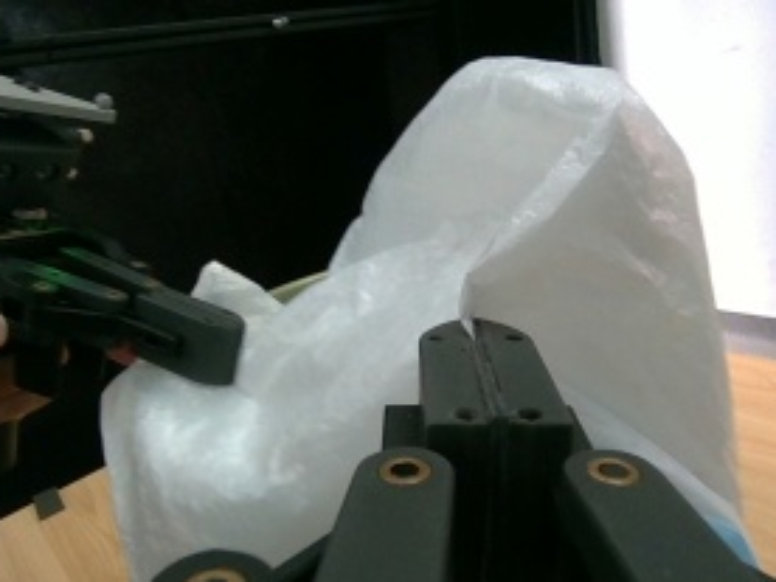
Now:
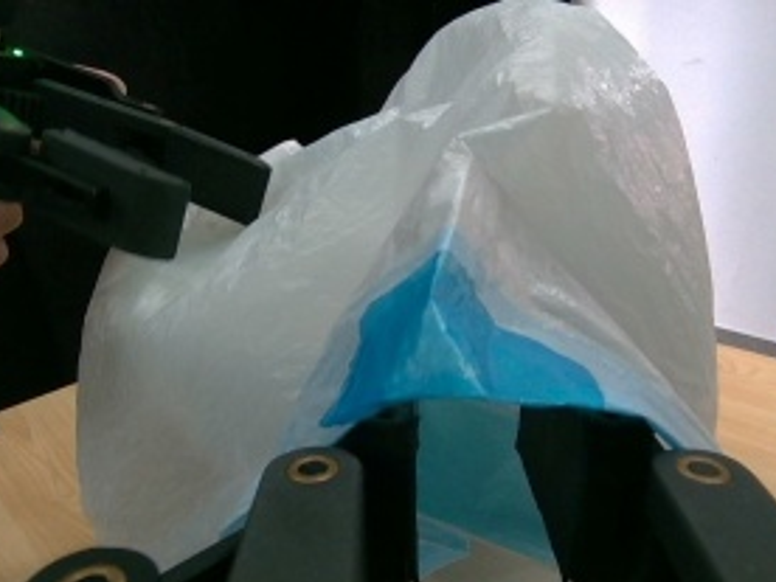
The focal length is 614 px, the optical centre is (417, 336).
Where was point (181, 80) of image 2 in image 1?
[220, 136]
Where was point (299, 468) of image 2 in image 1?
on the gripper
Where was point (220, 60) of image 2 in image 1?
[256, 113]
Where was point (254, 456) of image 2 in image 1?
out of view
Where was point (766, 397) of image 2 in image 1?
out of view
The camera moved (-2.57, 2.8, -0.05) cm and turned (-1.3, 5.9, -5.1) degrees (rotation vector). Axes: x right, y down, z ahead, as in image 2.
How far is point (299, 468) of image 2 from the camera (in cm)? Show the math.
In image 1: it moves with the camera, so can't triangulate
Estimated depth ≈ 7.1 cm
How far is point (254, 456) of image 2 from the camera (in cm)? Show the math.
In image 1: out of view, so can't triangulate
Estimated depth ≈ 15.5 cm
